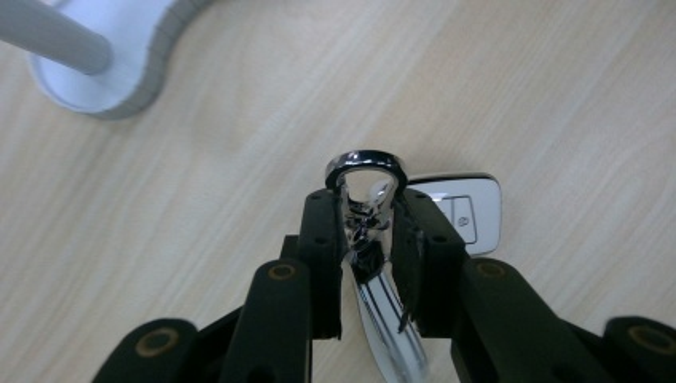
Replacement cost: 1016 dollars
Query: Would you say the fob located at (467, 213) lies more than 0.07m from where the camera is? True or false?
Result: True
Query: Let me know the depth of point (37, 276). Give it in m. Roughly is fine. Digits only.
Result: 0.19
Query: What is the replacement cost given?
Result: 1016 dollars
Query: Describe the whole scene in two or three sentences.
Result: A black gripper reaches in from the bottom edge and closes around a shiny silver metal piece with a ring at its top. Behind it, a pale rounded object with a button outline, which looks like a key fob, lies on a light wood-grain surface. In the upper left is part of a light grey base with a curved edge and a post.
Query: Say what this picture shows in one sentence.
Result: A black two-fingered gripper is holding a shiny metal ring piece over a light wood-grain surface, next to what looks like a key fob.
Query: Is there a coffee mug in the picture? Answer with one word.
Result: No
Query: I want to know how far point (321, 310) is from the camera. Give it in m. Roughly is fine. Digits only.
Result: 0.08
